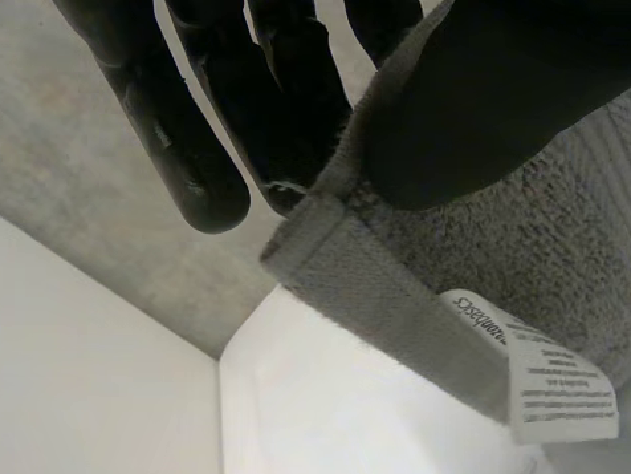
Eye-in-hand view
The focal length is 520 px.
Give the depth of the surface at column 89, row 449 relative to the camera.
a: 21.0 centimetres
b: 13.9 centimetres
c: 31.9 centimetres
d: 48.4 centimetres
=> d
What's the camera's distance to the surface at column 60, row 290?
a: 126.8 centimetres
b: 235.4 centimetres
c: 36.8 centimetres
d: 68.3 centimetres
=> d
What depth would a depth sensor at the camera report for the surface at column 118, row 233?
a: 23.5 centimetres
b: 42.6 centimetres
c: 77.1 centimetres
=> c
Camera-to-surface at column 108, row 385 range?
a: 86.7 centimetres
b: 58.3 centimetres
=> b
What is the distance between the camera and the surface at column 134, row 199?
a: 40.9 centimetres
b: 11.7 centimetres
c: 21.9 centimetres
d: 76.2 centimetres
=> d
